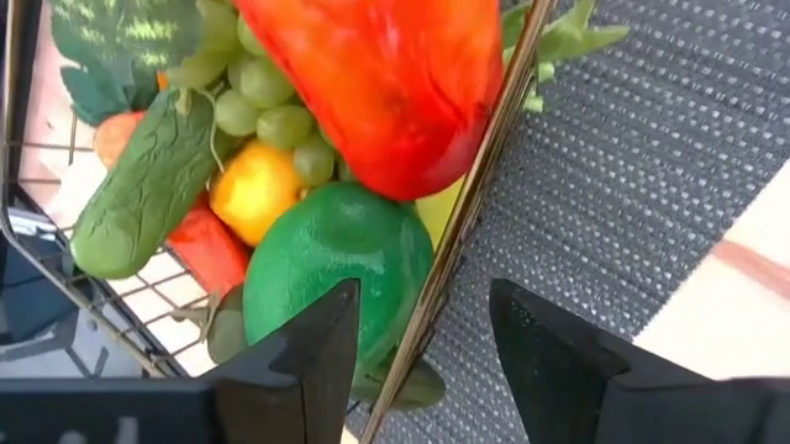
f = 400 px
Pick the item nearer the photo's right edge: the red pepper located at column 390, row 63 or the cucumber located at column 143, row 197?
Answer:
the red pepper
From the viewpoint of someone looking back toward the camera, is the cucumber located at column 143, row 197 on their left or right?
Answer:
right
Suppose the lens is sharp at the distance of the cucumber located at column 143, row 197. Is the red pepper located at column 390, row 63 blurry from being in front of the focus or behind the focus?
Answer:
in front of the focus
Which has less clearance from the photo's bottom edge, the red pepper located at column 390, row 63 or the green fruit located at column 349, row 233?
Answer:
the green fruit
